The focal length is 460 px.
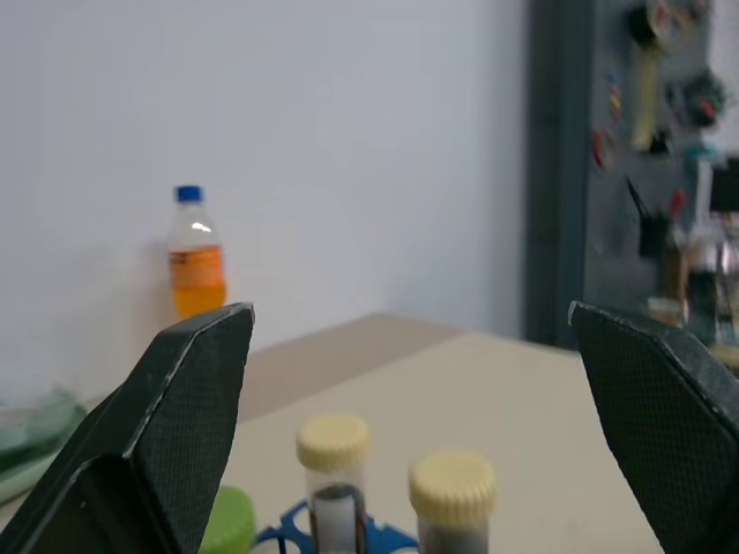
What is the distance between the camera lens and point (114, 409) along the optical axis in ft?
0.199

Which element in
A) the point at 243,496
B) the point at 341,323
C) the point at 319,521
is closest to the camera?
the point at 243,496

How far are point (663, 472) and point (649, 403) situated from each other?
11 millimetres

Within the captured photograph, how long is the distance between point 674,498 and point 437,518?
11.9 centimetres

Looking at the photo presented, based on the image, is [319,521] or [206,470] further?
[319,521]

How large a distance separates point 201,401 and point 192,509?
16 millimetres

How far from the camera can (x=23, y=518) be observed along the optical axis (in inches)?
1.99

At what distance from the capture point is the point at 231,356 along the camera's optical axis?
87 millimetres

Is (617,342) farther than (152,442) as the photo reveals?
Yes

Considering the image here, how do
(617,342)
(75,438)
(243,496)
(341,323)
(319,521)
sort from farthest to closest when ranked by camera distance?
(341,323), (319,521), (243,496), (617,342), (75,438)

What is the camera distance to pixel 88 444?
5.6 centimetres

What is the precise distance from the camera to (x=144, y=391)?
63 mm

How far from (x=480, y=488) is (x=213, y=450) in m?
0.122

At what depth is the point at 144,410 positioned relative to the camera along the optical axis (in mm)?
60

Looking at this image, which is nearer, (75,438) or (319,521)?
(75,438)

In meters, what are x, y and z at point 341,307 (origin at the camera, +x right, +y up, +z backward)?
(-0.049, -0.054, -0.822)

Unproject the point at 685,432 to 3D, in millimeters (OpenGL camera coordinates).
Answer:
(47, -23, -66)

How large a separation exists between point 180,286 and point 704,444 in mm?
539

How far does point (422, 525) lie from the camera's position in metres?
0.177

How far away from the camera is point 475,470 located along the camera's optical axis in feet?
0.569

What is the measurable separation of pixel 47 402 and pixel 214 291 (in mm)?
197

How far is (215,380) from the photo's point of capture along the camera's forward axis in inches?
3.12

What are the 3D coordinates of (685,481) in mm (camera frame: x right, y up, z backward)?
(47, -30, -66)
